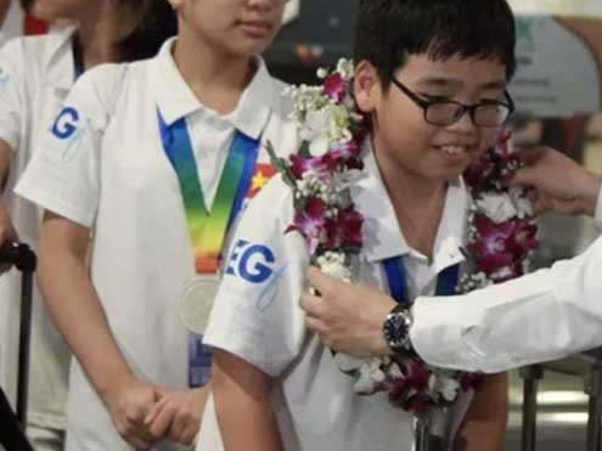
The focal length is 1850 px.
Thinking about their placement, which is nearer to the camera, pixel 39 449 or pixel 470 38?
pixel 470 38

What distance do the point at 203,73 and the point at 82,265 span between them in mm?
423

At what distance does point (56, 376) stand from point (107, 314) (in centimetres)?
49

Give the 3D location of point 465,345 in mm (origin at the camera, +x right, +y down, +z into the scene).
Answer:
(231, 170, 2604)

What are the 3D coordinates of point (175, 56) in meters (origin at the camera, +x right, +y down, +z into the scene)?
(-0.24, -0.32, 3.54)

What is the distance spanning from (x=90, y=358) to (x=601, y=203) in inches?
37.6

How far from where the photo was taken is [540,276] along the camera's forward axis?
2.62 m

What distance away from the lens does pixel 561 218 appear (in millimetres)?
7495

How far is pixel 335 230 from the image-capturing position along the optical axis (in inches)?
108

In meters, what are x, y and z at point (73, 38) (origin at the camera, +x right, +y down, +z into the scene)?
(-0.51, -0.42, 4.21)

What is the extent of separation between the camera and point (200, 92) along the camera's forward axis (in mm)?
3473

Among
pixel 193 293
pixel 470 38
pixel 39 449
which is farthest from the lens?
pixel 39 449

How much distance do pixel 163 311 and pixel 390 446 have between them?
0.72 meters

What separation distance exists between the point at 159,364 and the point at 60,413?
0.55 m

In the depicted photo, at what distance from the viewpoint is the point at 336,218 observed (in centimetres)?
274

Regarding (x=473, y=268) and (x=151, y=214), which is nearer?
(x=473, y=268)

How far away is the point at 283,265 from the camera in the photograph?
109 inches

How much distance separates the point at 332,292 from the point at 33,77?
1.82 meters

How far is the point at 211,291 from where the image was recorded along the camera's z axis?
3351 millimetres

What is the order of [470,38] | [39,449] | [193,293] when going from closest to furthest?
1. [470,38]
2. [193,293]
3. [39,449]

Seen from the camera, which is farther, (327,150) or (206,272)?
(206,272)

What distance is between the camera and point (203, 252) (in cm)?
337

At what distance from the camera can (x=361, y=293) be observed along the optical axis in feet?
8.71
